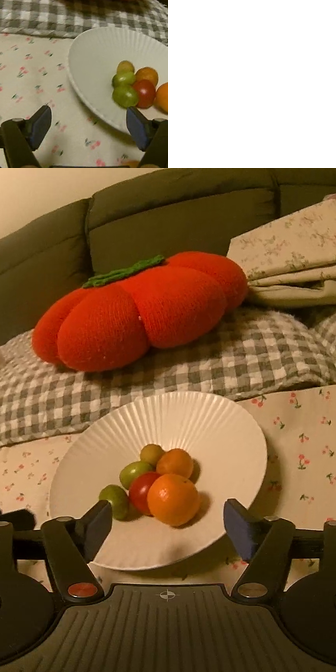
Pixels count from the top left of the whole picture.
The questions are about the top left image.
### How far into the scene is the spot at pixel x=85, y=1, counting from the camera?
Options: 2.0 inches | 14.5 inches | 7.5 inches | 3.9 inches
14.5 inches

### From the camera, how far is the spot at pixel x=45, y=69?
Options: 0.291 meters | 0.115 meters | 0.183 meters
0.291 meters

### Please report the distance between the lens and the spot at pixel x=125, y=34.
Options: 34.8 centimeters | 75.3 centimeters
34.8 centimeters

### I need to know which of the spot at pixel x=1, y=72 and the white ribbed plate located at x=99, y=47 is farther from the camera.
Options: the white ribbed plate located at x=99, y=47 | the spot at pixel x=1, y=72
the white ribbed plate located at x=99, y=47

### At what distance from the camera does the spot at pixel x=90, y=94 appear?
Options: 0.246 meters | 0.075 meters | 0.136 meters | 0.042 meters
0.246 meters

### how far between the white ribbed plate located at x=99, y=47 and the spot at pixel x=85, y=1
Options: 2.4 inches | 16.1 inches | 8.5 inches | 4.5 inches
4.5 inches

